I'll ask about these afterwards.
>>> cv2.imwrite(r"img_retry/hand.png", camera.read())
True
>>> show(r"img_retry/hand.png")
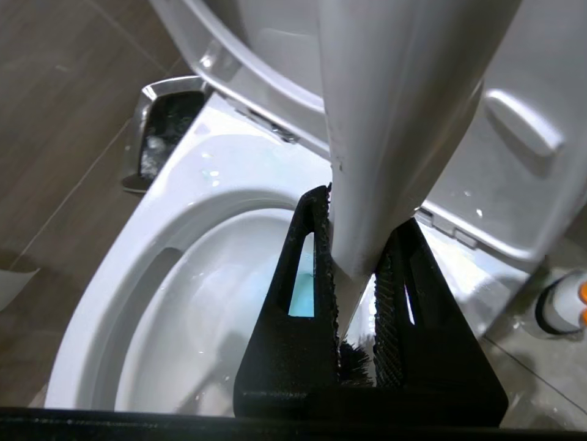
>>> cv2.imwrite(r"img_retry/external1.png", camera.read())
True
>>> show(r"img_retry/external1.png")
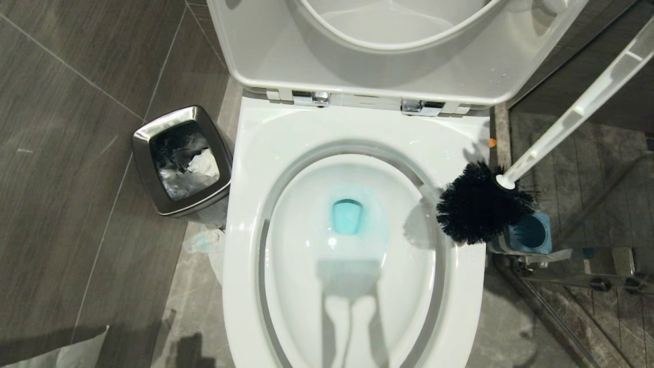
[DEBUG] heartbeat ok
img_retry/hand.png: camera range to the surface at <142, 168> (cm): 71
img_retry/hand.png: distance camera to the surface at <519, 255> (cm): 28
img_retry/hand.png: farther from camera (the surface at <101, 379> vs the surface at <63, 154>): surface at <63, 154>
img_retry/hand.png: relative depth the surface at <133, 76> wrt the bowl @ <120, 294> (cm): 25
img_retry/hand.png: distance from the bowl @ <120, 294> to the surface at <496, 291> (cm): 41
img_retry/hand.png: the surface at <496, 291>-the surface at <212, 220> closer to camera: surface at <496, 291>
